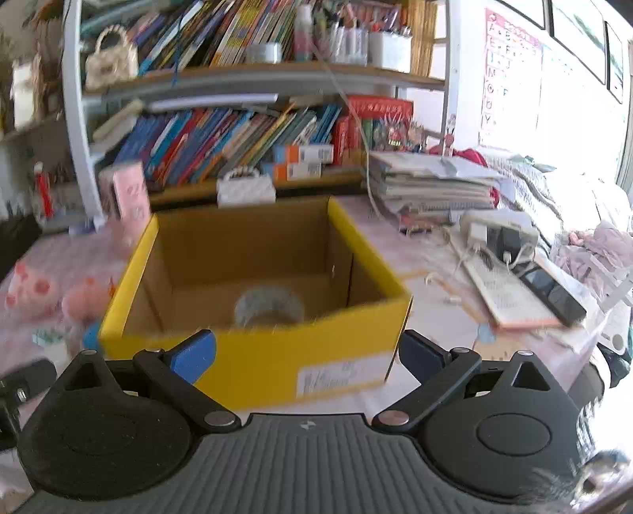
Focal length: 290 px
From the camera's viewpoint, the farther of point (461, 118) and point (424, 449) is point (461, 118).
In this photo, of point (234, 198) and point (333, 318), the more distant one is point (234, 198).
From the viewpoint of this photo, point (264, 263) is 41.8 centimeters away.
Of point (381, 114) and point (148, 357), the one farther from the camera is point (381, 114).
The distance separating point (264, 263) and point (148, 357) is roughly 33.8 centimeters.
